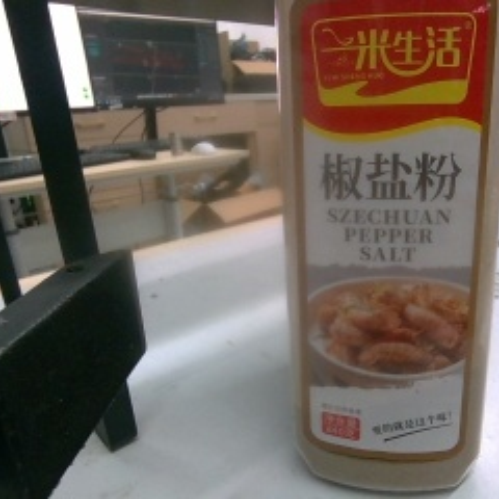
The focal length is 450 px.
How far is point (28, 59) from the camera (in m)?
0.138
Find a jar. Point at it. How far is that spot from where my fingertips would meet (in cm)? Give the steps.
Where the fingertips would meet: at (354, 280), depth ~ 11.4 cm
Jar: at (389, 250), depth ~ 13.8 cm
Ahead = object depth - fingertip depth = 13.8 - 11.4 = 2.4 cm
Right of the fingertips ~ 1.3 cm
Down from the fingertips ~ -0.7 cm
Distance = sqrt(ahead**2 + right**2 + down**2) = sqrt(2.4**2 + 1.3**2 + (-0.7)**2) = 2.8 cm
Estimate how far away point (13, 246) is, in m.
1.452
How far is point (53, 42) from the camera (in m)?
0.141
